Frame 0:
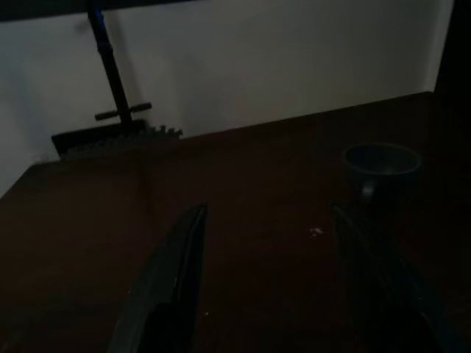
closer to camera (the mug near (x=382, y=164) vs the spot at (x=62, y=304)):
spot at (x=62, y=304)
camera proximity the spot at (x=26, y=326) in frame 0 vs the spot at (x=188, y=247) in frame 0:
spot at (x=188, y=247) in frame 0
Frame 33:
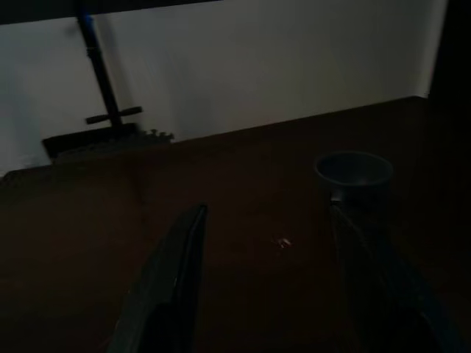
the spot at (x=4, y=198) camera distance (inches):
19.4
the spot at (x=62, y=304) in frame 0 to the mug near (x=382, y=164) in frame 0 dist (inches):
16.2
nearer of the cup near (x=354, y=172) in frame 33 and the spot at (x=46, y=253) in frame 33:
spot at (x=46, y=253) in frame 33
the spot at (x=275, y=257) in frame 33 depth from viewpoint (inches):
12.3
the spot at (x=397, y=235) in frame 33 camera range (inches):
12.8
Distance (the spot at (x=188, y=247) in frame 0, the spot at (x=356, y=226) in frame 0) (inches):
2.0
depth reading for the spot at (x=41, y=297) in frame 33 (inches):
12.0
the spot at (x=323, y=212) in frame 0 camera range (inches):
14.2
